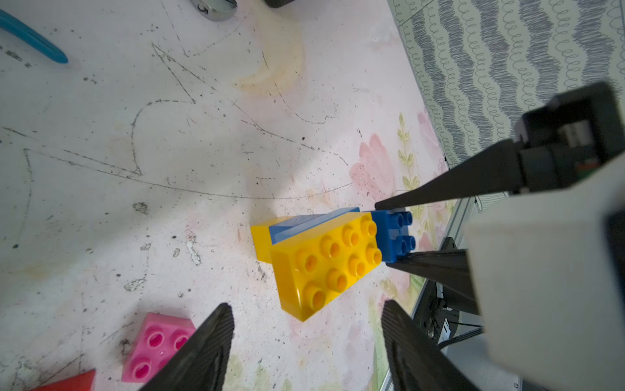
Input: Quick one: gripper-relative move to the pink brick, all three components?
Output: Left: 9.5 cm, down: 5.7 cm, forward: 2.8 cm.
